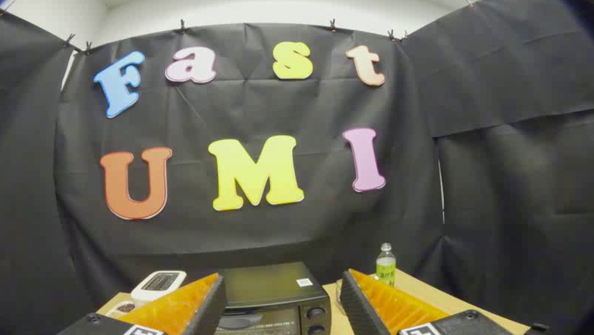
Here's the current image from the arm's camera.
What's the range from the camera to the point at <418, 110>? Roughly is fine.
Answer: 117 cm
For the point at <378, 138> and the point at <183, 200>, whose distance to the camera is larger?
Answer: the point at <378, 138>
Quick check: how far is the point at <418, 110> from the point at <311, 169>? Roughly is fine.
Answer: 73 cm
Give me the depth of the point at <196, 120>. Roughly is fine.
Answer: 93 cm
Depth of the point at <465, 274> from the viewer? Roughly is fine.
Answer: 84 cm
